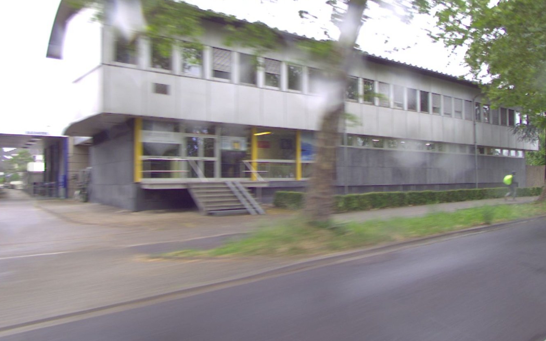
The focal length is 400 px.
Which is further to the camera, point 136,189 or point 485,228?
point 136,189

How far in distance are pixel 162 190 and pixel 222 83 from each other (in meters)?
5.56

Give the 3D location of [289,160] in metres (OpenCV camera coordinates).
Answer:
(0.87, -0.53, 22.33)

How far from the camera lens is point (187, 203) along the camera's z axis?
18393 millimetres

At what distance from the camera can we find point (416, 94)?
92.6ft

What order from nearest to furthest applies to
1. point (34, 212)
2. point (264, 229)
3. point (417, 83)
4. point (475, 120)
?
point (264, 229) → point (34, 212) → point (417, 83) → point (475, 120)

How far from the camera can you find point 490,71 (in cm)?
1750

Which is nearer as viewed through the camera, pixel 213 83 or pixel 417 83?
pixel 213 83

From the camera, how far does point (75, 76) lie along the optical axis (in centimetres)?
1806

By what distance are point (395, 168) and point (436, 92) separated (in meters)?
6.84

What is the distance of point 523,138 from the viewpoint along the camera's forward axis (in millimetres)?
32487

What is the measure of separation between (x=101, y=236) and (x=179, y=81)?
9.20m

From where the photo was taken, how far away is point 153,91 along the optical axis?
1713cm

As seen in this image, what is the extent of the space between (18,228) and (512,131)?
38193mm

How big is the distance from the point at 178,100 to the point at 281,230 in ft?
36.6

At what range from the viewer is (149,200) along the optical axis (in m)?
17.4

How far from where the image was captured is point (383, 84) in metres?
26.1

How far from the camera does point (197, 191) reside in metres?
16.6

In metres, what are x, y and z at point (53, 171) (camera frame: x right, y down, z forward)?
(-19.93, 0.11, 36.41)

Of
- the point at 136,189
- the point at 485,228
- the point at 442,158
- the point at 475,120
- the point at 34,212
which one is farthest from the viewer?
the point at 475,120

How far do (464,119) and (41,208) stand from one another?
1163 inches

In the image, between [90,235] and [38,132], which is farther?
[38,132]

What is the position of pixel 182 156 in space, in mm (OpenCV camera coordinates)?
(-4196, -625, 18671)
